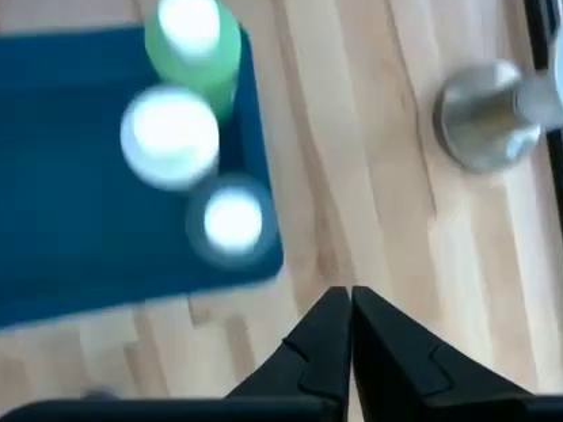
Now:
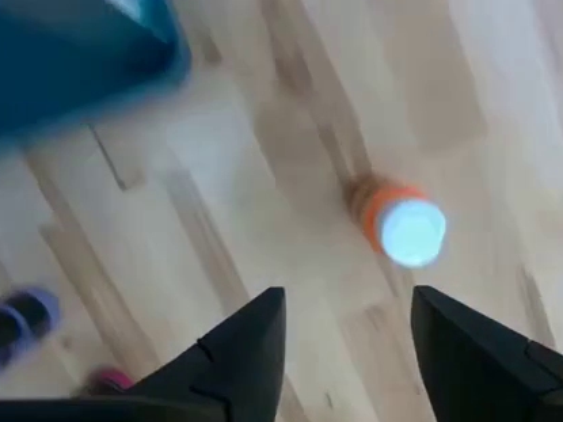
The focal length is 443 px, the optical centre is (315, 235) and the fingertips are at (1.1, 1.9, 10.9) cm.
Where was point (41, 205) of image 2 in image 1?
[131, 334]
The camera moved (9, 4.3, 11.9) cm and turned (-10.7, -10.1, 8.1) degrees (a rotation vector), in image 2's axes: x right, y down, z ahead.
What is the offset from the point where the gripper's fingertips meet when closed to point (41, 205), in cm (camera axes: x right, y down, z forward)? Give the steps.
In image 1: (131, 334)
Lens distortion: small
Without the rotation = (131, 334) rotated by (10.7, 10.1, -8.1) degrees = (229, 264)
Disparity in x = 229 - 41 = 188 px
Pixels from centre = 229 - 315 = -86 px
Depth = (focal length * move right - pixels from centre * move ahead) / disparity = (443 * 9 - (-86) * 11.9) / 188 = (3987 - (-1023.4)) / 188 = 5010.4 / 188 = 26.7 cm
Right of the camera ≈ -16.8 cm
Down from the camera ≈ -1.8 cm
Offset = (right, down, depth) - fingertips = (-16.8, -1.8, 26.7) - (1.1, 1.9, 10.9) = (-17.9, -3.7, 15.8) cm
Between the fingers? no
